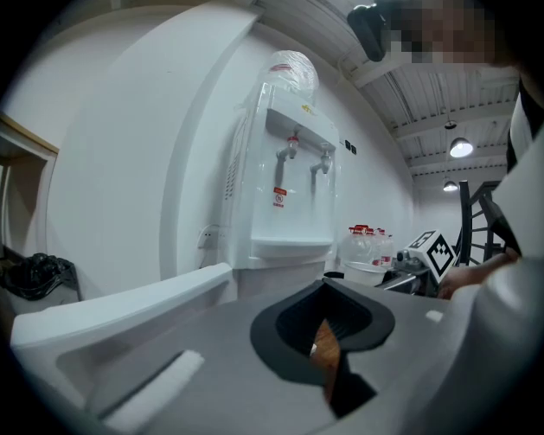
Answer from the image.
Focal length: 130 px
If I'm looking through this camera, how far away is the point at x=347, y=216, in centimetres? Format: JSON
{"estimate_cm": 109.2}
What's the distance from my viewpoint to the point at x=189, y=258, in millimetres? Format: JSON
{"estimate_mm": 520}
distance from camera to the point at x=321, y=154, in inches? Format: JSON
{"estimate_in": 14.6}
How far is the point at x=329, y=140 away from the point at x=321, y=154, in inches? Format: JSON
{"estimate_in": 2.0}
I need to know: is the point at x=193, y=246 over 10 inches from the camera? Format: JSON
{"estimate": true}
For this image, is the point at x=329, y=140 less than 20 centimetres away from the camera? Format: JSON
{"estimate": false}
